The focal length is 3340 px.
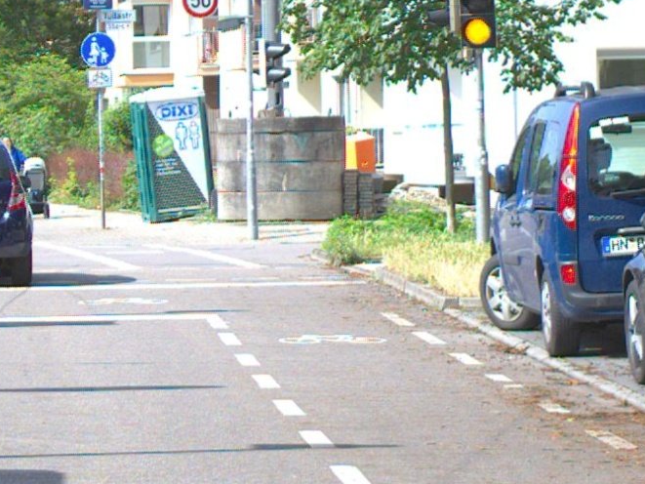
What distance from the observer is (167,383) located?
20687mm

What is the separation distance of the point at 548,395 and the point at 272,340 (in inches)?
204

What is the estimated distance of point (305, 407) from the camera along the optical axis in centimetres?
1913

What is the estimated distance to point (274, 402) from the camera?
19.5 m

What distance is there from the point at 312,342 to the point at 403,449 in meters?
8.11

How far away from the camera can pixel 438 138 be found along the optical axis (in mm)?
64969

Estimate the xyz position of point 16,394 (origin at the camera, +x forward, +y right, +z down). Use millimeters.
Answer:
(19712, -1809, 897)

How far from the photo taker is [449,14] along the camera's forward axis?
39982 mm

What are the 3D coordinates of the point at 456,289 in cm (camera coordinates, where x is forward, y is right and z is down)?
(3012, 120, 42)

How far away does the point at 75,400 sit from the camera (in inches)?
765

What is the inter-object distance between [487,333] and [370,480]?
10.8 metres

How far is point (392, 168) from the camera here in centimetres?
5913

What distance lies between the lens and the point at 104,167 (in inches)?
3057

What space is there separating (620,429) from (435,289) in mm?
13358

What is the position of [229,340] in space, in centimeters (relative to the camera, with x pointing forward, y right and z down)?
(2512, -69, 73)

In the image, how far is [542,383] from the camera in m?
20.9
